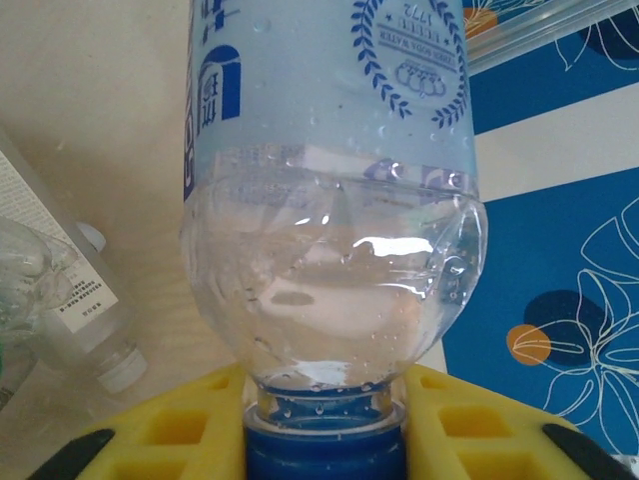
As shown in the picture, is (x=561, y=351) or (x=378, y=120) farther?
(x=561, y=351)

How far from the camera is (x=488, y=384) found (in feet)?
2.05

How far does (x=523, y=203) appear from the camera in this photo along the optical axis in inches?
23.54

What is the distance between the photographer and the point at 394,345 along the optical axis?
0.236 feet

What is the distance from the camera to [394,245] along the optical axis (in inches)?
2.80

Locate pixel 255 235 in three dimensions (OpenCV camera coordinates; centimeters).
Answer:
(-1.1, -0.1, 6.8)

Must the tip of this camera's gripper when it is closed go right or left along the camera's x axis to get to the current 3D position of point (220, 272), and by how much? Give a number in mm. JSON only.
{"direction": "left", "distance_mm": 19}

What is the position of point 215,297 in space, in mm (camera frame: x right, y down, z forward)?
(-19, 10, 70)

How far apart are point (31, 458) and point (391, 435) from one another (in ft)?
0.97

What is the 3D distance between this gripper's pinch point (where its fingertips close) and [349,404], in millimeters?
29

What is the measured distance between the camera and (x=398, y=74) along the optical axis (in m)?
0.07

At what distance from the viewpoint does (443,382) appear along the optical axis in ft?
0.26

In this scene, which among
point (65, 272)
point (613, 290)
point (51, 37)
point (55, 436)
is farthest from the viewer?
point (613, 290)

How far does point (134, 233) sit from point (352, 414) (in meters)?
0.30

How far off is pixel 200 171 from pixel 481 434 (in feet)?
0.23

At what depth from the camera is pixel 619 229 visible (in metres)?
0.53

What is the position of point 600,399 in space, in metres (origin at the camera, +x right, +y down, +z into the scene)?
(0.390, 0.222, 0.540)

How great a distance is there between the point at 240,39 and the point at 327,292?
1.93 inches

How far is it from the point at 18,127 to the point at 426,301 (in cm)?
28.8

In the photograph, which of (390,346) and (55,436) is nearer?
(390,346)

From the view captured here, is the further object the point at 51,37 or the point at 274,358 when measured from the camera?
the point at 51,37

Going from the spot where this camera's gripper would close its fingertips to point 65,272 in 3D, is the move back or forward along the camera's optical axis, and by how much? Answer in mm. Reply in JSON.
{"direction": "forward", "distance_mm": 135}

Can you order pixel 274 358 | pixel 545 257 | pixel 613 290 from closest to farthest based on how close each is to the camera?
1. pixel 274 358
2. pixel 613 290
3. pixel 545 257

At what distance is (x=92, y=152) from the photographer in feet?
0.90

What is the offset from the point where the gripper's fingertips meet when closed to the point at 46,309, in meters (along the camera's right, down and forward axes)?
(-0.158, 0.005, 0.129)

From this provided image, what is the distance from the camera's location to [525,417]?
6.6 cm

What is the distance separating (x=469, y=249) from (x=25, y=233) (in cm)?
23.9
